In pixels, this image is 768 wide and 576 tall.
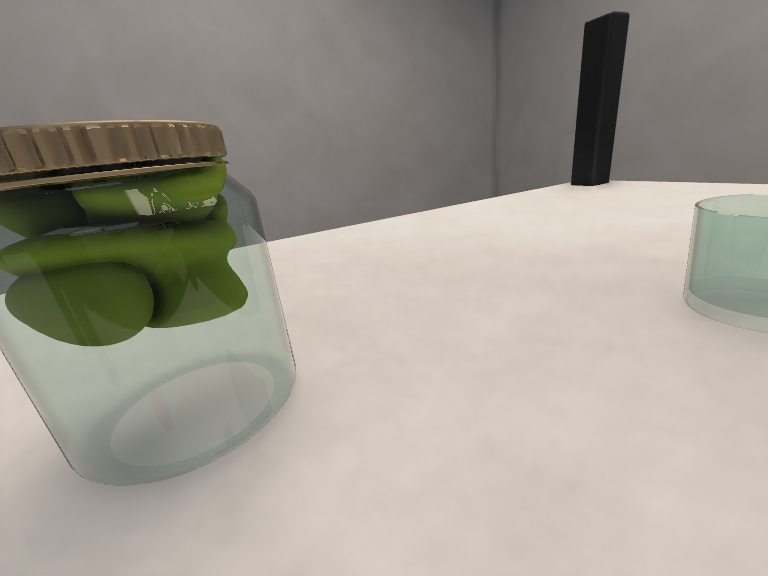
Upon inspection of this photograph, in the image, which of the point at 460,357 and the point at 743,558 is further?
the point at 460,357

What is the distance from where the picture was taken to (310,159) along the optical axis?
2.549 metres

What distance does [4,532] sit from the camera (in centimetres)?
12.5

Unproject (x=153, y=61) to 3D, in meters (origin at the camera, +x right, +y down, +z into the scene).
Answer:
(-1.346, -1.322, 2.023)

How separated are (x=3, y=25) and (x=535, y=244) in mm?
2793

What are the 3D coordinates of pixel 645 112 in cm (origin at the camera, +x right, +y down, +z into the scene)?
(156.3, -104.9, 207.1)

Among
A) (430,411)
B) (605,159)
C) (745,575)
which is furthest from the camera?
(605,159)

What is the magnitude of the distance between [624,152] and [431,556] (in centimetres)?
279.0

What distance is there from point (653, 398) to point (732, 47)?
2.504 meters

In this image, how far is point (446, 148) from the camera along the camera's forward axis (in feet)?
9.833

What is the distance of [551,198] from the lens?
0.626 meters

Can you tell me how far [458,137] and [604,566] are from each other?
10.779 ft

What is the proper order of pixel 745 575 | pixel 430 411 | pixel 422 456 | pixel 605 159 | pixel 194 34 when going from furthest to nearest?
pixel 194 34
pixel 605 159
pixel 430 411
pixel 422 456
pixel 745 575

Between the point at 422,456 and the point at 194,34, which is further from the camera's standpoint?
the point at 194,34

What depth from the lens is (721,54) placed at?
1719mm

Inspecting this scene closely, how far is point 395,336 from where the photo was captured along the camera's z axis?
0.740ft

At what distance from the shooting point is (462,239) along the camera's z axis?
43.1 centimetres

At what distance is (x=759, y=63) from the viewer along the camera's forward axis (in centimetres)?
161.3

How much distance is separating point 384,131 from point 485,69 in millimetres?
1080

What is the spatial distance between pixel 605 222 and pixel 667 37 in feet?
7.621

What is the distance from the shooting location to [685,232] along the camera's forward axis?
360mm

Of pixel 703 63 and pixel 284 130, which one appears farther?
pixel 284 130

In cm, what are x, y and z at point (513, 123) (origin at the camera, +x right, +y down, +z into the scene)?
(110.6, -140.5, 296.0)
